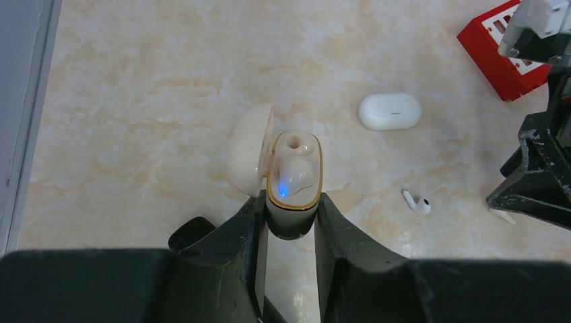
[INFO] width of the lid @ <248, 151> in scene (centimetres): 1.6
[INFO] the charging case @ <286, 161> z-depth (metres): 0.119
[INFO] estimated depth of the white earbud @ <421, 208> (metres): 0.294
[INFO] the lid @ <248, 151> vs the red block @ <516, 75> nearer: lid
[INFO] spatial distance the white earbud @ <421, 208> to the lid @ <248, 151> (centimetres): 23.8
